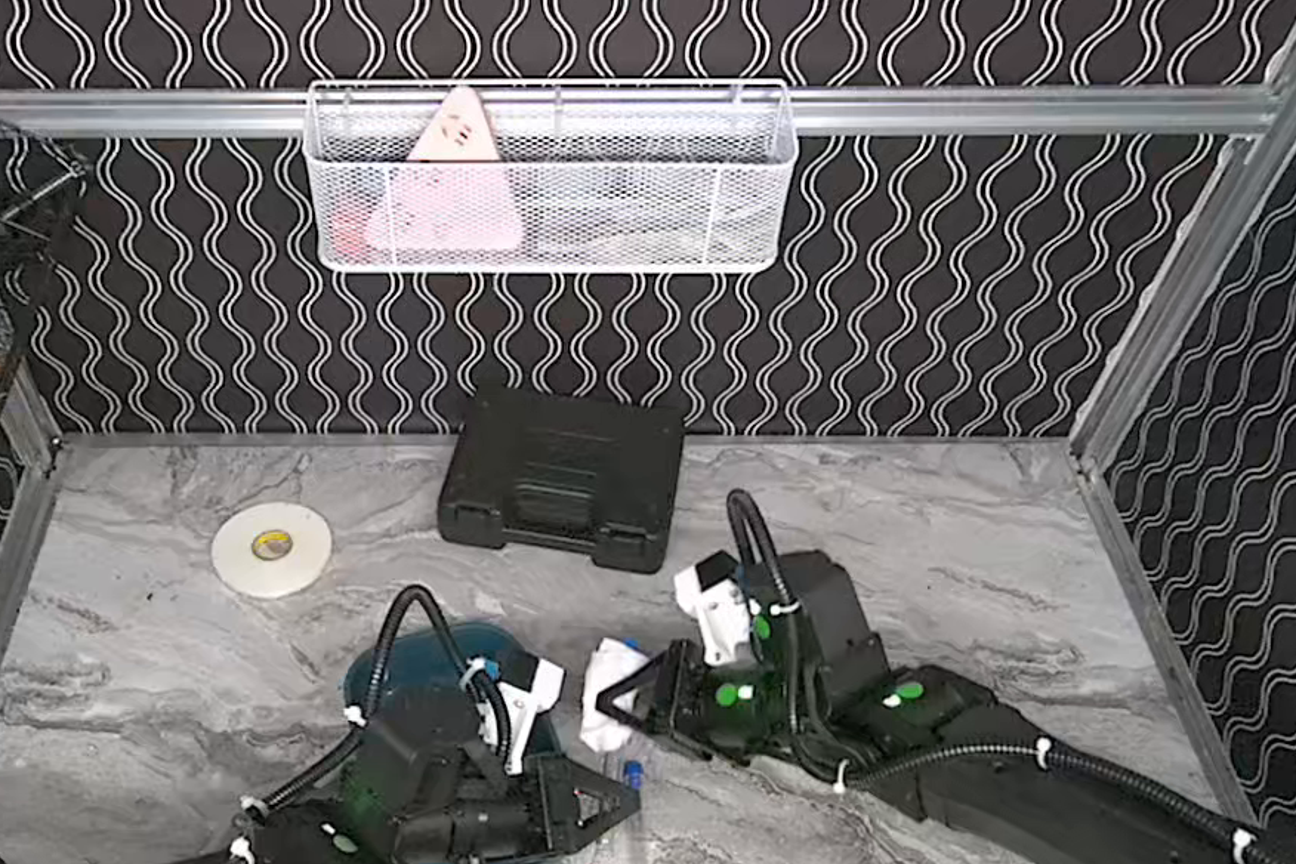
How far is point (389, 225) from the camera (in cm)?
90.5
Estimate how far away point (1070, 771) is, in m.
0.56
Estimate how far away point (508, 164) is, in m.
0.95
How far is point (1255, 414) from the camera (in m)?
1.00
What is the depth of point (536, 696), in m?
0.78
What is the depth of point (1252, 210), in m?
1.00
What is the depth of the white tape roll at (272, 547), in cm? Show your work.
Edge pixels: (223, 522), (322, 572)
Actual size ≈ 12.0 cm
Apparent size = sqrt((322 - 223)^2 + (572 - 522)^2) = 111 px
Focal length ≈ 1100 px
Depth = focal length * actual size / apparent size = 1100 * 12.0 / 111 = 118.9 cm
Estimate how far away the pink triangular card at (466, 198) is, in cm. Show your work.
Edge pixels: (409, 161), (523, 234)
Actual size ≈ 11.7 cm
Apparent size = sqrt((523 - 409)^2 + (234 - 161)^2) = 135 px
Depth = focal length * actual size / apparent size = 1100 * 11.7 / 135 = 95.3 cm
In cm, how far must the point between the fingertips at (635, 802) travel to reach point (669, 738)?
8.5
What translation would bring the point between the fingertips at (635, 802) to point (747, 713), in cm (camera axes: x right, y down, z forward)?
6.4, -7.6, -8.2
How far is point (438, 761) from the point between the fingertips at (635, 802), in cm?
20.5
